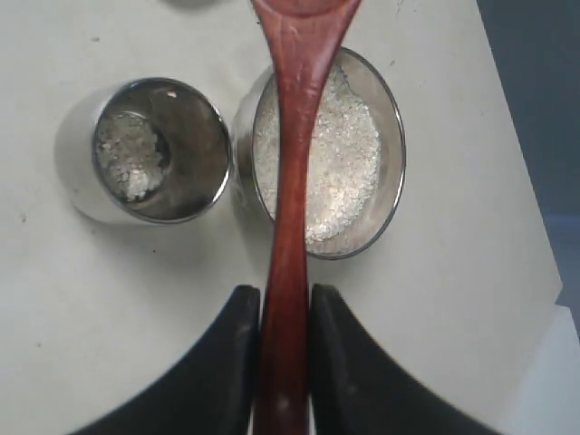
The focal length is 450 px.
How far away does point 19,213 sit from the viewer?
23.1 centimetres

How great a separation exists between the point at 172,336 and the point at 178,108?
0.15 metres

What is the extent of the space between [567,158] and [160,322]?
84.7 cm

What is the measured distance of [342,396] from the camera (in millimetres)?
70

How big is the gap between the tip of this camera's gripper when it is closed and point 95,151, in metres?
0.11

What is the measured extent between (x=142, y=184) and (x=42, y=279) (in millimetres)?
72

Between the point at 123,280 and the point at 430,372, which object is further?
the point at 430,372

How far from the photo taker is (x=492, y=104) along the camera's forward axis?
53.2 centimetres

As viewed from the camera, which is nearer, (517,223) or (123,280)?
(123,280)

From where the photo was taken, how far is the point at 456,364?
0.48 metres

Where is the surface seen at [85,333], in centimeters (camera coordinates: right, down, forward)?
(-11.3, 7.5, 25.1)

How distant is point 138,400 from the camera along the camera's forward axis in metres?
0.07

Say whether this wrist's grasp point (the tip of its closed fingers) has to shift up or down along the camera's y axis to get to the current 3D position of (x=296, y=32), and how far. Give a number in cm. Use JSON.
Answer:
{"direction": "up", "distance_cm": 7.5}

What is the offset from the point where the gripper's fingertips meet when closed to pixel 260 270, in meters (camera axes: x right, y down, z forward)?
(-0.020, 0.020, 0.203)

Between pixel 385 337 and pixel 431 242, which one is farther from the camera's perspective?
pixel 431 242

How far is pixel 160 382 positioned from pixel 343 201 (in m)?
0.26

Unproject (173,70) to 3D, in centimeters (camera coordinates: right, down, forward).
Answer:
(-7.2, -8.1, 28.2)

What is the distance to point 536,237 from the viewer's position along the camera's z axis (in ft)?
1.97

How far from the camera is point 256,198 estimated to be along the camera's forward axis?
0.25 metres

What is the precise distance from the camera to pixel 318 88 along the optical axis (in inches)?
4.61

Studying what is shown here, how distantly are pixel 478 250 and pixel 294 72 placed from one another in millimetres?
457

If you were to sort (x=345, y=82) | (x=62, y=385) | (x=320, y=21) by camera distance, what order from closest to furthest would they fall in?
(x=320, y=21) < (x=62, y=385) < (x=345, y=82)

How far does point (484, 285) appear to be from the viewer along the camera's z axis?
0.52 meters

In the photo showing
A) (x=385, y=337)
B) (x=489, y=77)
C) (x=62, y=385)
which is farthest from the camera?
(x=489, y=77)

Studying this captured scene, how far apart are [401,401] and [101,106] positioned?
0.16 meters

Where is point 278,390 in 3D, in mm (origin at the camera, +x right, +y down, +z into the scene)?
(-2, 41, 97)

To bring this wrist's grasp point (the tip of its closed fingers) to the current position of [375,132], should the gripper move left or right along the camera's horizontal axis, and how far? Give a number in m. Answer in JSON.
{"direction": "right", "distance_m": 0.065}
